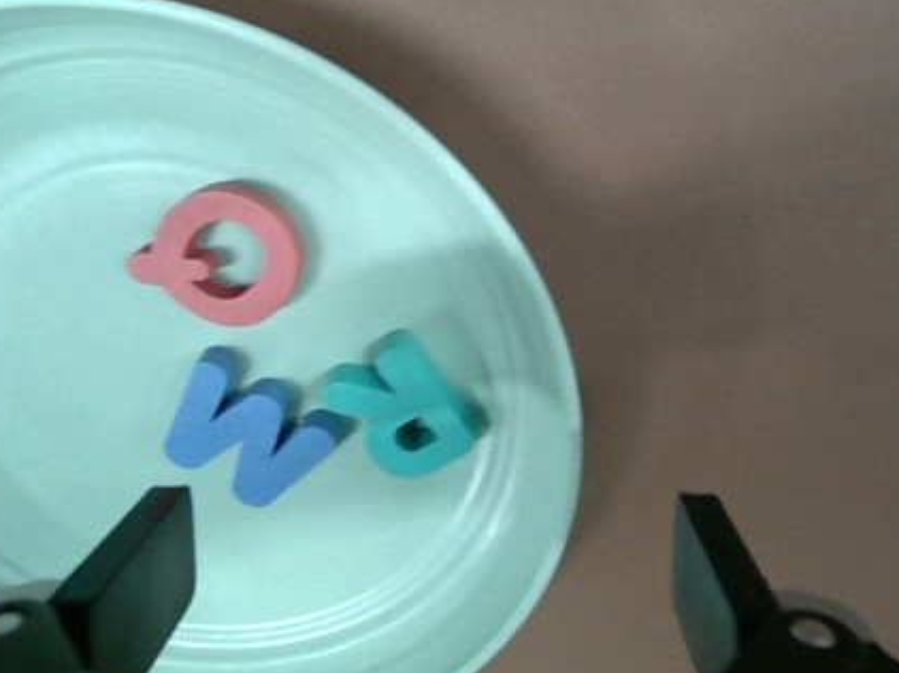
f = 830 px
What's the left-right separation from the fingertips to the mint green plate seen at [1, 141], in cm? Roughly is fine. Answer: Left: 10 centimeters
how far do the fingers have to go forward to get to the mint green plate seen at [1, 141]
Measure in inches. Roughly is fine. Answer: 1 inch
